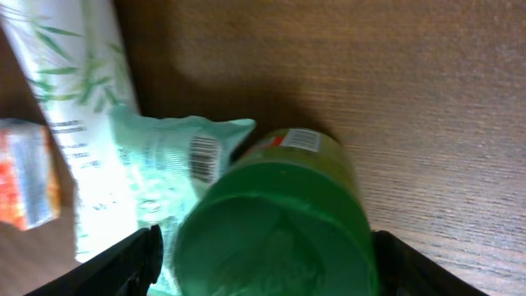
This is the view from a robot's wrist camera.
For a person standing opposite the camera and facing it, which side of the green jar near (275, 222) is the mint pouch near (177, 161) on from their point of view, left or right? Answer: right
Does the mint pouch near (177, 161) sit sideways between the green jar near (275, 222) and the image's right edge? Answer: no
